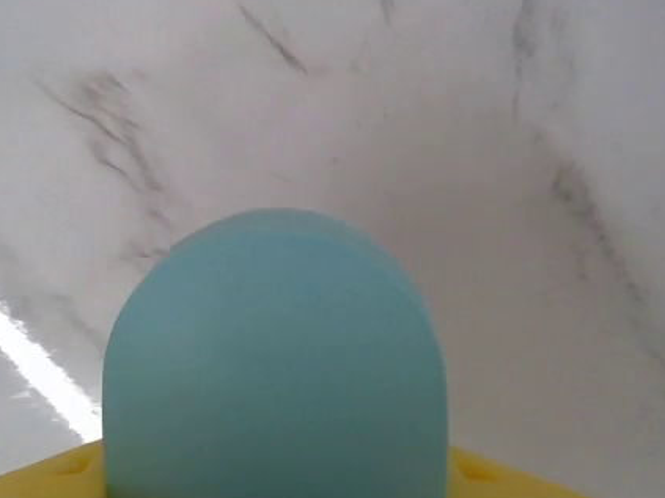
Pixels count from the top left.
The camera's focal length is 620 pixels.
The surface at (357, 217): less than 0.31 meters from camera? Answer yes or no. yes
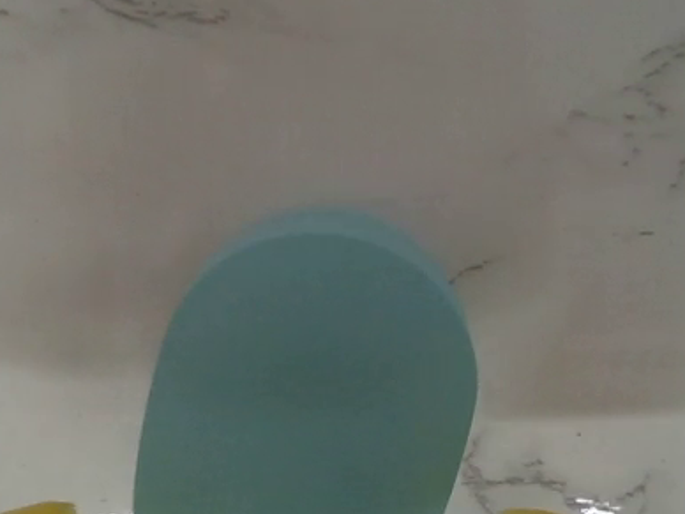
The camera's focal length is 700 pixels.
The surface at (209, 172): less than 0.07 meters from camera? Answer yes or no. no
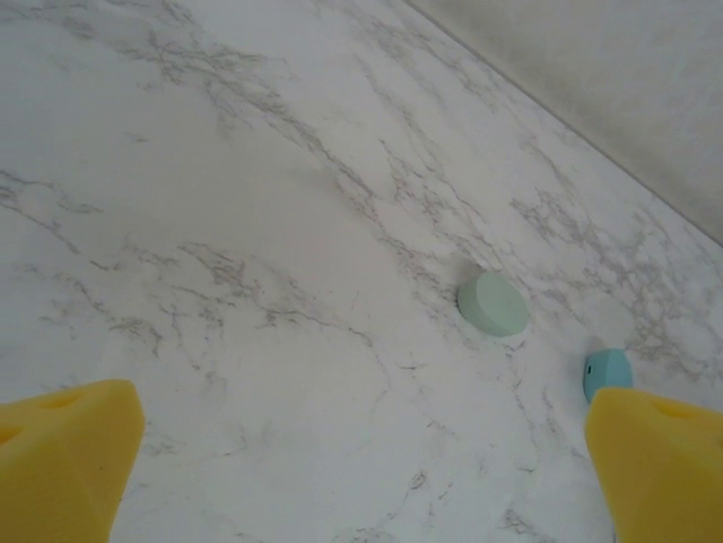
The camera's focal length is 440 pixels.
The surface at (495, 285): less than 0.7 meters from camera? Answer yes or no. yes
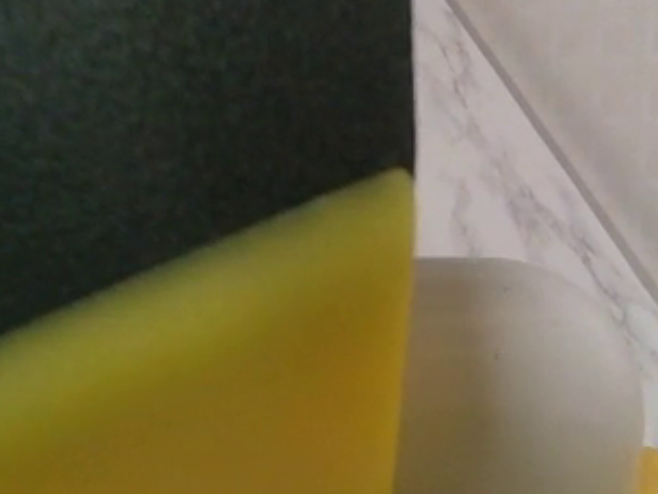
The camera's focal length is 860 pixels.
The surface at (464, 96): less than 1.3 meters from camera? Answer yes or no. yes
